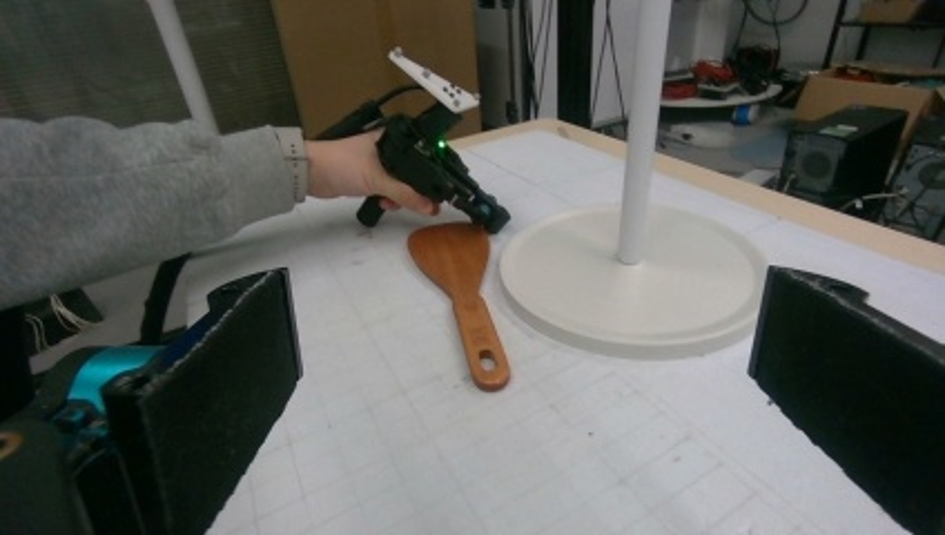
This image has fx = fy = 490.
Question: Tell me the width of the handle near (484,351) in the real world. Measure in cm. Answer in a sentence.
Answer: A gripper closing on the handle near (484,351) needs an opening of about 2.4 centimetres.

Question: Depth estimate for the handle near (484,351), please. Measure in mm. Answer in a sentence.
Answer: The camera is separated from the handle near (484,351) by 318 millimetres.

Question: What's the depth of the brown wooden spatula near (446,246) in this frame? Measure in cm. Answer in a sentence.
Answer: In camera coordinates, the brown wooden spatula near (446,246) has a depth of 44.7 centimetres.

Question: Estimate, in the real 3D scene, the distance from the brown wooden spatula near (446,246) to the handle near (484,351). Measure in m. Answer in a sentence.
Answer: The 3D distance between the brown wooden spatula near (446,246) and the handle near (484,351) comes to 0.151 metres.

